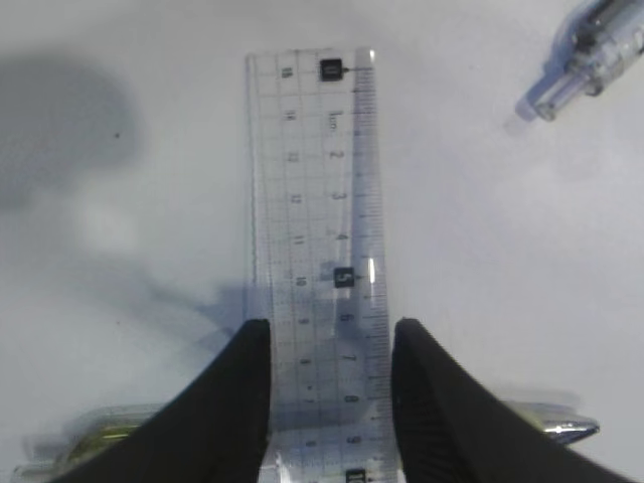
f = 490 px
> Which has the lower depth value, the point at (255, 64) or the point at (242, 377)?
Should be the point at (242, 377).
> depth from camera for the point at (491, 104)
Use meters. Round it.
Its depth is about 0.12 m.
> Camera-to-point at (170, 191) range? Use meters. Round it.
Depth: 0.12 m.
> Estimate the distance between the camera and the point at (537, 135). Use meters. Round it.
Roughly 0.12 m.
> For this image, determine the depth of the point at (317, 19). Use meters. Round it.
Estimated at 0.12 m.
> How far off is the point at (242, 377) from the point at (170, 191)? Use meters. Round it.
Around 0.05 m, point to point.
